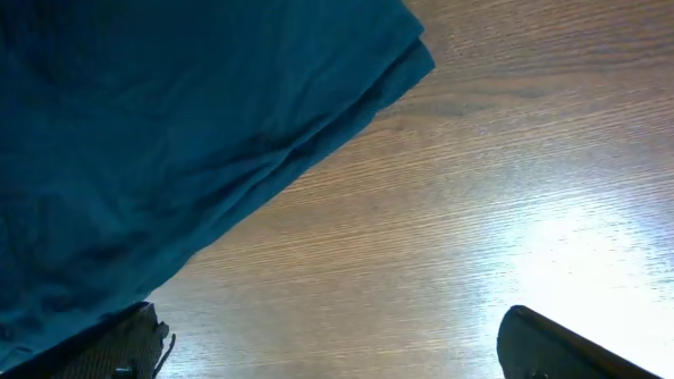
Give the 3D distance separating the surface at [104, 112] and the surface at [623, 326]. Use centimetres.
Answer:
44.3 centimetres
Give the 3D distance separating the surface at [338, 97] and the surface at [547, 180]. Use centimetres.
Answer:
16.3 centimetres
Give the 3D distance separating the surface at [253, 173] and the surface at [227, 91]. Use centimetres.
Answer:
6.5 centimetres
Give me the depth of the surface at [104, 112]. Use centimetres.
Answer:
29.7 centimetres
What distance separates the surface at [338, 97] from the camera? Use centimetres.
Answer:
26.9 centimetres
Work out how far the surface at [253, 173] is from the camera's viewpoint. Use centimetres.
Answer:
28.8 centimetres
